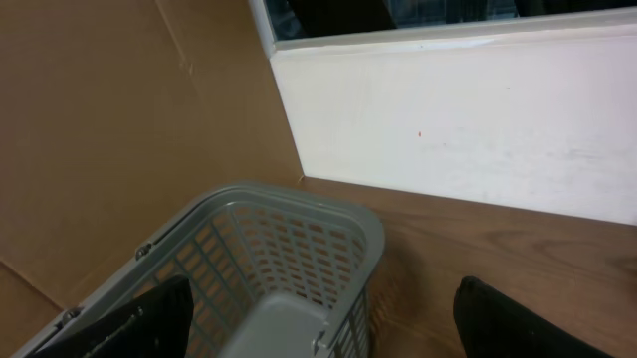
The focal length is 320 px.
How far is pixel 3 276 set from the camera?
1.324 feet

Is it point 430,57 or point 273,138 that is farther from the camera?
point 273,138

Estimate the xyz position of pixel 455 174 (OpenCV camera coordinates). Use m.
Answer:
(0.302, -0.011, 0.724)

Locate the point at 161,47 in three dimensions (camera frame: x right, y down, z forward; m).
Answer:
(-0.266, -0.221, 0.537)

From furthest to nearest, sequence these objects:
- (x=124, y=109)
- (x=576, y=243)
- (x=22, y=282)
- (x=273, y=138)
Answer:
(x=273, y=138)
(x=576, y=243)
(x=124, y=109)
(x=22, y=282)

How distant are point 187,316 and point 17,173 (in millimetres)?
453

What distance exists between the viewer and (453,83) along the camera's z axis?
2.002 ft

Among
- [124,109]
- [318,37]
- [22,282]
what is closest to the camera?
[22,282]

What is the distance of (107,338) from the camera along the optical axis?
0.065 metres

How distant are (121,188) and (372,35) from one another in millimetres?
545

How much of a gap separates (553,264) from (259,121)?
66.6cm

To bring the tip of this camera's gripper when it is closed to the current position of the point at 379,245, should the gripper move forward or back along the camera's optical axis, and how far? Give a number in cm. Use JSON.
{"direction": "forward", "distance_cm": 24.7}

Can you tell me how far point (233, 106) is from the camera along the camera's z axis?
0.694 metres

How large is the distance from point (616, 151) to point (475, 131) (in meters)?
0.224

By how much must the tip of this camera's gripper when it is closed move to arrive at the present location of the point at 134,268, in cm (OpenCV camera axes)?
(-23.5, 8.0, 31.2)

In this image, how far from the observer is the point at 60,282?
1.499 ft

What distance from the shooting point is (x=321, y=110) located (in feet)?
2.618

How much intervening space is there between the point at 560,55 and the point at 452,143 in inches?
9.36

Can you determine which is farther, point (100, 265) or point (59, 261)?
point (100, 265)

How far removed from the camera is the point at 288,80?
79.2cm

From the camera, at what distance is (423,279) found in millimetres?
613

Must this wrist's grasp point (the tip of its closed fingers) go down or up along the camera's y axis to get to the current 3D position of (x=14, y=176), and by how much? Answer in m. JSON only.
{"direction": "up", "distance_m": 0.037}

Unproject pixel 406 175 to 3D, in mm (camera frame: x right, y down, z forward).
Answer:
(210, -9, 791)

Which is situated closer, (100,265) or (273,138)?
(100,265)

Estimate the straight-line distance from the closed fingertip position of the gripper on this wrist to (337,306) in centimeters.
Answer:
21.5

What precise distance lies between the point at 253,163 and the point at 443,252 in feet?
1.525

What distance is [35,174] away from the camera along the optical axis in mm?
415
